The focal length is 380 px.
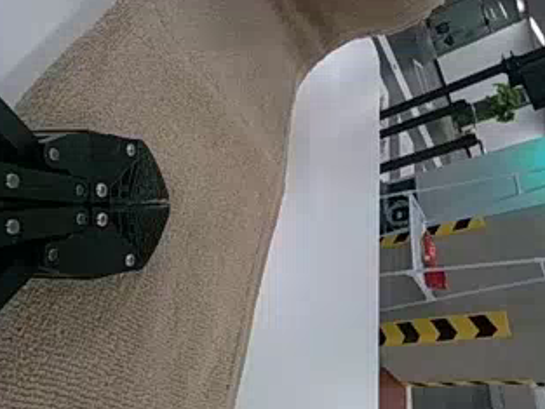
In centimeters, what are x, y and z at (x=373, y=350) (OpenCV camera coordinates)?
(10.8, 15.6, 39.6)

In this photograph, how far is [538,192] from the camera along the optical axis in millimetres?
2062

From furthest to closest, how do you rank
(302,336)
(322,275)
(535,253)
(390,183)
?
(390,183) → (535,253) → (322,275) → (302,336)

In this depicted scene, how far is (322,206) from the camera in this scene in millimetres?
387

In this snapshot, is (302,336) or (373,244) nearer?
(302,336)

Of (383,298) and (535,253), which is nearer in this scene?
(535,253)

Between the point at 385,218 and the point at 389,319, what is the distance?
0.77m

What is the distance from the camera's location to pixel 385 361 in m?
2.35

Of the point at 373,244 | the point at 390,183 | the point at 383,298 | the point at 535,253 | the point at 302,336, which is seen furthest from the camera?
the point at 390,183

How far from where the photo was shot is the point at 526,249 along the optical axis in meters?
1.92

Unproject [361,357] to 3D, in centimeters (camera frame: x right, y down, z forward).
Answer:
(8.8, 15.2, 36.9)

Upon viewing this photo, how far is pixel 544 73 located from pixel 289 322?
2.03 metres

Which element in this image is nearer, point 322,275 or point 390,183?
point 322,275

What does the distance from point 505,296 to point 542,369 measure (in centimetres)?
60.5

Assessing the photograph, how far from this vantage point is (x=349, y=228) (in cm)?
42.9

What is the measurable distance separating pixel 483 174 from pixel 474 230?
0.45 m

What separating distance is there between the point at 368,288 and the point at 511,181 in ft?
7.32

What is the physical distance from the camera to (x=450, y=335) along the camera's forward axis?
190.9 cm

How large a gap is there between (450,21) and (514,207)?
664.1cm

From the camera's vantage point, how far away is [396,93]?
496.6 cm

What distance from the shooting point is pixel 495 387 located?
18.084ft

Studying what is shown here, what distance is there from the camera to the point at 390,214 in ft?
8.62

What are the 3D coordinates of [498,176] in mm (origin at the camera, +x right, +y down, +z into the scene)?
(1381, -170, 2213)
